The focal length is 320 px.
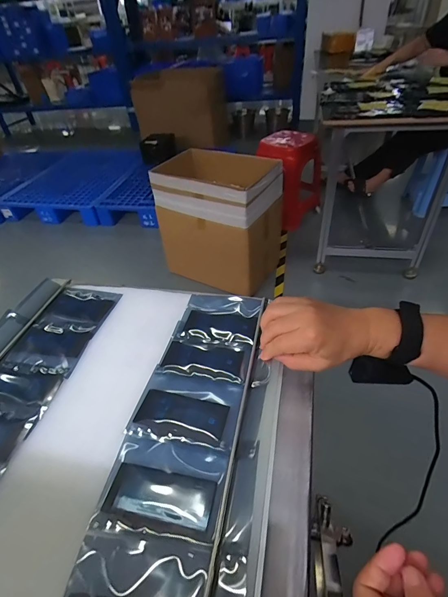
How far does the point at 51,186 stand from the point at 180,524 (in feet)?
7.896

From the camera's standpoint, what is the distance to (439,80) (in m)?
1.360

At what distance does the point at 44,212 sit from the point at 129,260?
61.6 centimetres

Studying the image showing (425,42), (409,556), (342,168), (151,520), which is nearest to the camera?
(409,556)

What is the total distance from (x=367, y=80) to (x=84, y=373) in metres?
1.922

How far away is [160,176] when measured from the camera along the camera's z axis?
4.531ft

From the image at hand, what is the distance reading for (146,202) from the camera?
2067mm

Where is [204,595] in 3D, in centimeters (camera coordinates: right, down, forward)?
(-1.5, 22.9, 25.0)

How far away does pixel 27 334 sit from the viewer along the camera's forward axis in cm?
47.1

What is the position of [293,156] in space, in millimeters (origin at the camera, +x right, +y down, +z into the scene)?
(392, -808, 1837)

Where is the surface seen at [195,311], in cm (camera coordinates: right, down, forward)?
(-4.3, 2.0, 48.3)

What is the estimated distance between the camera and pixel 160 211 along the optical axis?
147.9 centimetres

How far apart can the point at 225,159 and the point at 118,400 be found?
56.65 inches

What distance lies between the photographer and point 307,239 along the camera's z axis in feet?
6.137

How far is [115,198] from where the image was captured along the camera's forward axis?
2.168 meters

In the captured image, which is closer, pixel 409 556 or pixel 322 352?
pixel 409 556

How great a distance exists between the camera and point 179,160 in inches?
64.66

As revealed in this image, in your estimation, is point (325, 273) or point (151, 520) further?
point (325, 273)

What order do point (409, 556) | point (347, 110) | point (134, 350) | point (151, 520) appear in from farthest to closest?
point (347, 110)
point (134, 350)
point (151, 520)
point (409, 556)

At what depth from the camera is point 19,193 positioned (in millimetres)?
2127

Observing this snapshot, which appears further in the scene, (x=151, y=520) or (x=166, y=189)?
(x=166, y=189)

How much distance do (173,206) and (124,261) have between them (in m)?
1.115
